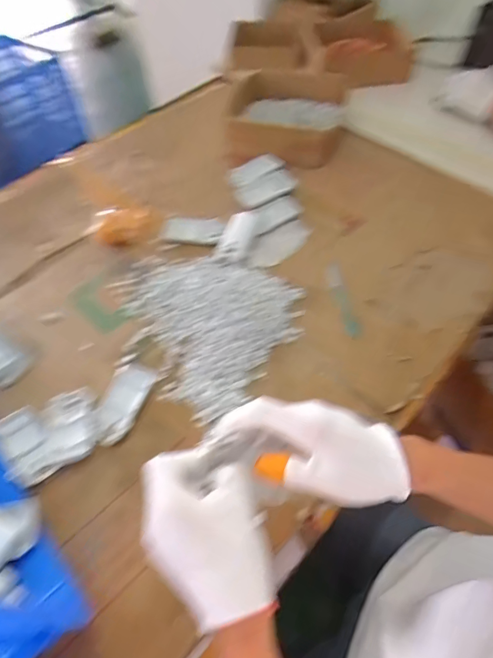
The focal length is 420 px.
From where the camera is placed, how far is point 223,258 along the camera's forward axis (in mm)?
622

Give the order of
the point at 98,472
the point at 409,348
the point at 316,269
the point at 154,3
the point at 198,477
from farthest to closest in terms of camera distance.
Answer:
the point at 154,3 > the point at 316,269 > the point at 409,348 > the point at 98,472 > the point at 198,477

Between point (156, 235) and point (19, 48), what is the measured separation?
5.603 feet

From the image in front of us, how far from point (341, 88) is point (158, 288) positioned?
1.713ft

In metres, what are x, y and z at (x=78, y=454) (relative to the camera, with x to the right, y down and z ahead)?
(-0.184, 0.137, 0.457)

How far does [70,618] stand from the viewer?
0.361m

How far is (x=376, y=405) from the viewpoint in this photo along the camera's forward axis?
1.641 ft

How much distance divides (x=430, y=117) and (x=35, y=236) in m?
0.736

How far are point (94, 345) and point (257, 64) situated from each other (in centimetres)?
83.1

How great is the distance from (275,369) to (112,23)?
2.592 meters

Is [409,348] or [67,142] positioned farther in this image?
[67,142]

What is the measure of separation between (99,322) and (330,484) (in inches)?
15.75

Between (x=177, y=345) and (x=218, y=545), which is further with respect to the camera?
(x=177, y=345)

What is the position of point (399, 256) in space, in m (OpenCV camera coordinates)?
(0.229, -0.107, 0.628)

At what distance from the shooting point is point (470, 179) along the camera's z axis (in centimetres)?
70.8

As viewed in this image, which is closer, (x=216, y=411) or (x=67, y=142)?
(x=216, y=411)

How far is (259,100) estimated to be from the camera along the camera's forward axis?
83.6 centimetres

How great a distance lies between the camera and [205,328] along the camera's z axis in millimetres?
550

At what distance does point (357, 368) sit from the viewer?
0.535 m

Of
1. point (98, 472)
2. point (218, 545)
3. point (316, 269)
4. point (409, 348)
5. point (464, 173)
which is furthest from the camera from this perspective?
point (464, 173)

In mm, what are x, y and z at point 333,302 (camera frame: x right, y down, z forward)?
(121, -37, 587)

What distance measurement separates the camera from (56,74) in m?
1.723

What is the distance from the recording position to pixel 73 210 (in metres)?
0.724
